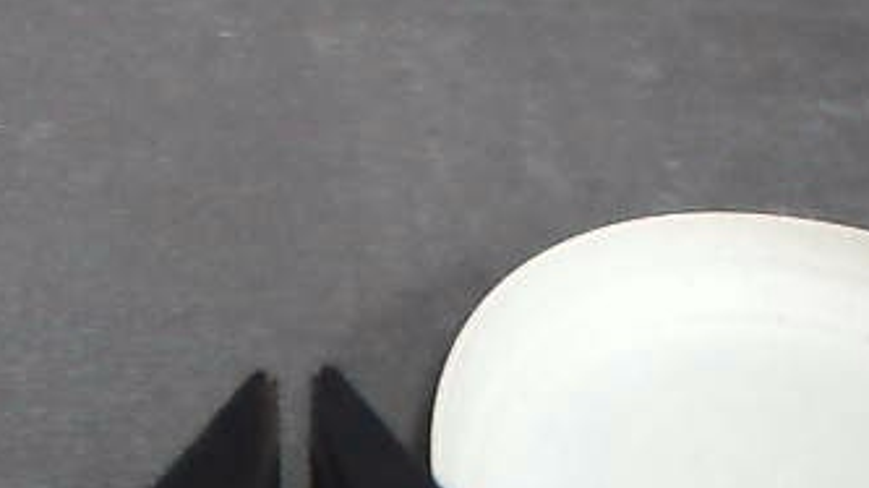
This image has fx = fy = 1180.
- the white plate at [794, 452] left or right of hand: Right
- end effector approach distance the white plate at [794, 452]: 13.5 centimeters
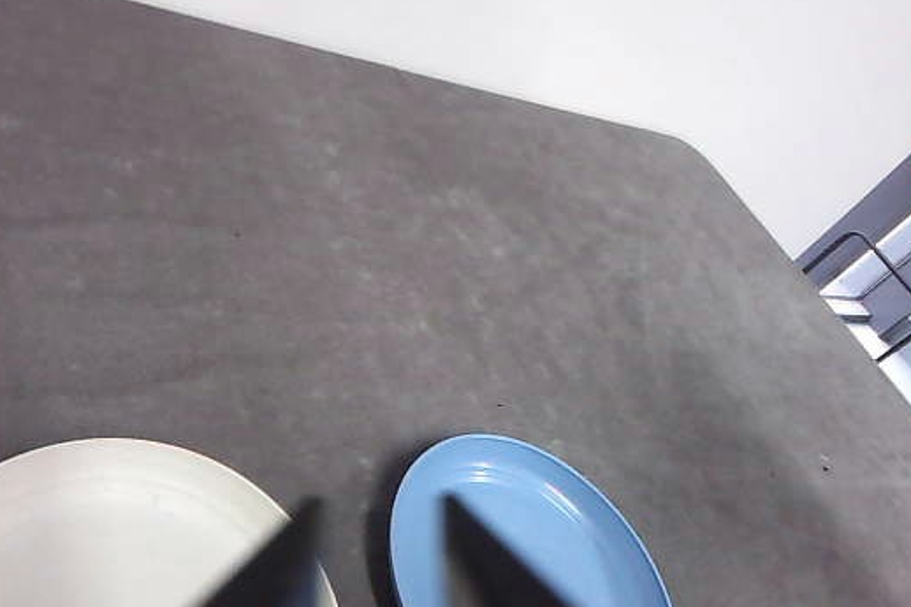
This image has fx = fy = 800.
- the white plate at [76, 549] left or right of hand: Left
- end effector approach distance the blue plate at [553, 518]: 34.5 centimeters
